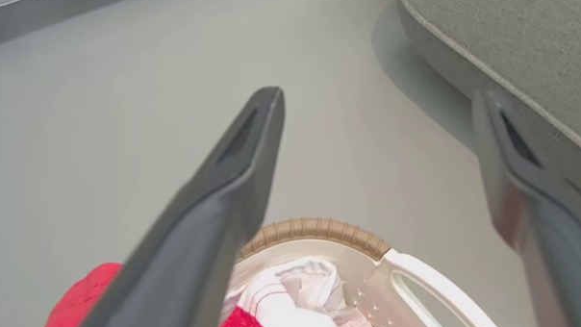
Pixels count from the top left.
which one closer to camera, the surface at (x=302, y=17) or the surface at (x=411, y=138)? The surface at (x=411, y=138).
Which one is less deep in the scene, the surface at (x=210, y=266) or the surface at (x=129, y=123)? The surface at (x=210, y=266).
What's the distance from my viewpoint to the surface at (x=240, y=291)? Give it in cm. Round it. ~29 cm.
I want to know how far the surface at (x=488, y=77) is from the camera. Give it in cm. Round it. ~41 cm.
